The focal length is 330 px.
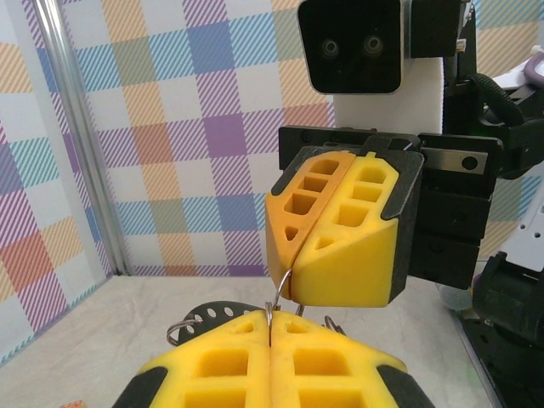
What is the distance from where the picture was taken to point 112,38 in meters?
0.70

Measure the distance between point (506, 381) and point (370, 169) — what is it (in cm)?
40.4

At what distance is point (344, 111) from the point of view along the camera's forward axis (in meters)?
0.17

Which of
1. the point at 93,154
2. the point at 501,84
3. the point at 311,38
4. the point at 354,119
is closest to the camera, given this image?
the point at 311,38

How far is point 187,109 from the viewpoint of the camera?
721mm

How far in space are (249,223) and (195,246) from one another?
0.513 feet

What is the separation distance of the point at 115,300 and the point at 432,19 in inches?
29.02

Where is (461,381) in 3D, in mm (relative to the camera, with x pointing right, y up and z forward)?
(240, -217, 407)

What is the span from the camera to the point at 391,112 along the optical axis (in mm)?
155

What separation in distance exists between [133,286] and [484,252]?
0.75 metres

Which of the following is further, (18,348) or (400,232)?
(18,348)

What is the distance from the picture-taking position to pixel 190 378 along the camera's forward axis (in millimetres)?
60

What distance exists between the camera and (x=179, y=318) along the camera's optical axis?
608mm

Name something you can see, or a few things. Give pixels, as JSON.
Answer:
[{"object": "keyring", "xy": [281, 284]}]

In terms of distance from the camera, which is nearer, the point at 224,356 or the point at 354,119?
the point at 224,356

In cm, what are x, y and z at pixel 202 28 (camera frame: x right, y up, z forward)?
(-12.8, 35.2, 66.1)

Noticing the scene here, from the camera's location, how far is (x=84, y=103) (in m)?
0.76

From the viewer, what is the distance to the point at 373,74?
0.448 ft
